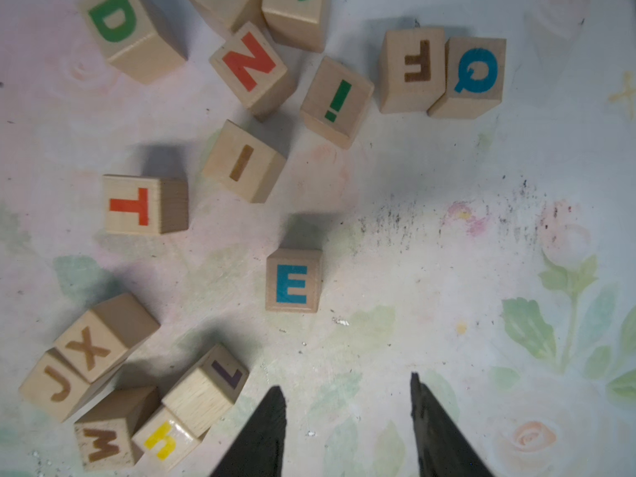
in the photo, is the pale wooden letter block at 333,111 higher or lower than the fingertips higher
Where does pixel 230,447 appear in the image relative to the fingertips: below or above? below
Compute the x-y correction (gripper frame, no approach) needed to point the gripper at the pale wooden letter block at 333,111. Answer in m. left 0.008 metres; up 0.075 metres
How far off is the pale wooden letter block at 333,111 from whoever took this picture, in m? 0.145 metres
